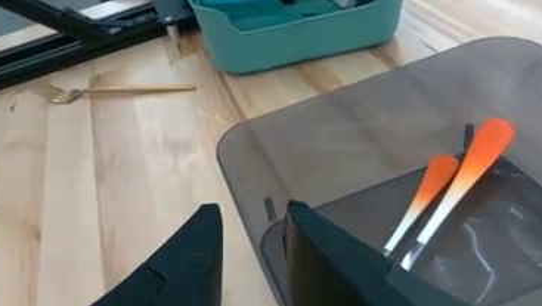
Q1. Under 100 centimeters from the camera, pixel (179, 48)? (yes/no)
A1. yes

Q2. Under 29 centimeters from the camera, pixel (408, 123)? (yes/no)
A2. no

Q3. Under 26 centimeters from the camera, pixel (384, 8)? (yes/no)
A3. no

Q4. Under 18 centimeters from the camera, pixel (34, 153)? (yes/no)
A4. no

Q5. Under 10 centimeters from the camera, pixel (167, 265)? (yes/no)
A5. yes

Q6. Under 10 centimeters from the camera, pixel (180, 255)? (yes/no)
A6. yes

